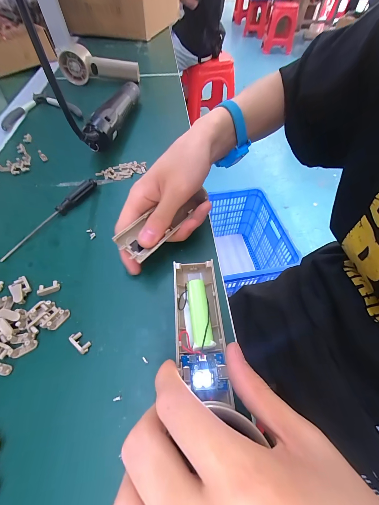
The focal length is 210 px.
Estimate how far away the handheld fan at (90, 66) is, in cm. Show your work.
Endpoints: (58, 64), (138, 64)
Real span: about 17.4 cm
Apparent span = 138 - 58 = 80 px
Depth = focal length * real span / apparent span = 210 * 17.4 / 80 = 45.7 cm
